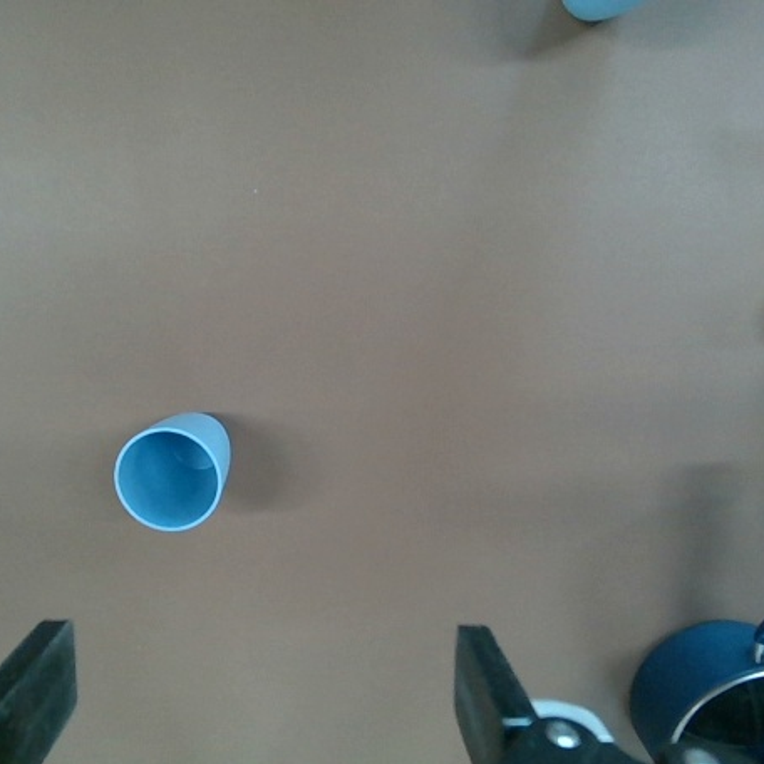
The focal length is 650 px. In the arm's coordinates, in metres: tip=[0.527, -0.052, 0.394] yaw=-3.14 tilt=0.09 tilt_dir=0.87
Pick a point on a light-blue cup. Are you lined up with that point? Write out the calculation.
Light-blue cup: at (170, 473)
Where the gripper would land: (323, 390)
Error right in the picture ≈ -0.127 m
Error up in the picture ≈ -0.064 m
Picture right, in the arm's axes = (cos(yaw), sin(yaw)) = (cos(-3.14), sin(-3.14)) = (-1.000, -0.002)
Picture up, in the arm's axes = (-sin(yaw), cos(yaw)) = (0.002, -1.000)
Move = error right · picture right + error up · picture up = -0.127 · (-1.000, -0.002) + (-0.064) · (0.002, -1.000) = (0.127, 0.064) m
Target = tip + move = (0.527, -0.052) + (0.127, 0.064) = (0.654, 0.012) m
Distance to move = √(0.127² + 0.064²) = 0.142 m
Lined up (within 0.02 m)? 0.142 ≥ 0.02, so no
